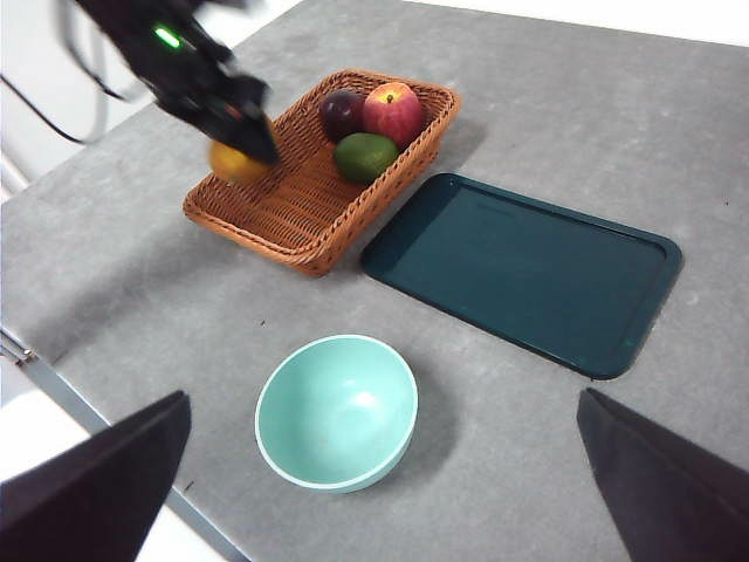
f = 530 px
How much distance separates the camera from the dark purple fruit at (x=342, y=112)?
The camera is 60.6cm from the dark purple fruit at (x=342, y=112).
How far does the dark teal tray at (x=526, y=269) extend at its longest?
Estimated 26.9cm.
